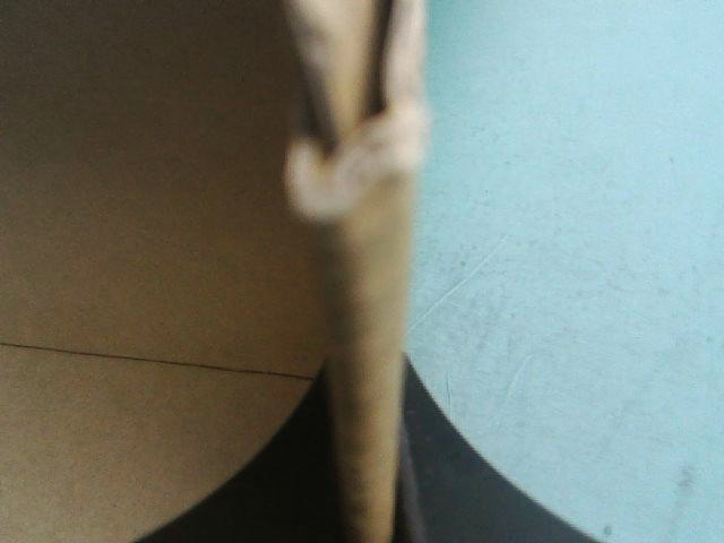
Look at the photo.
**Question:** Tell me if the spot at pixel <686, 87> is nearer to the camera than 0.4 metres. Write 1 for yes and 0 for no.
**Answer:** 1

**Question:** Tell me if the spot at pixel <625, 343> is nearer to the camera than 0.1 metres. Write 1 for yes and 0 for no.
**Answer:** 0

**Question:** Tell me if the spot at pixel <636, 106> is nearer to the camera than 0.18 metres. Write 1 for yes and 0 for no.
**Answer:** 0

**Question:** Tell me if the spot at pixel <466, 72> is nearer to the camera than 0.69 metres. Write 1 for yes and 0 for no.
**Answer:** 1

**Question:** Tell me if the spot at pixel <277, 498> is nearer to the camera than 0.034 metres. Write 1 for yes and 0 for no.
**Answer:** 0

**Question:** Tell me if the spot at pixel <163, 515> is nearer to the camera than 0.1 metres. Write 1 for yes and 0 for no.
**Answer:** 0

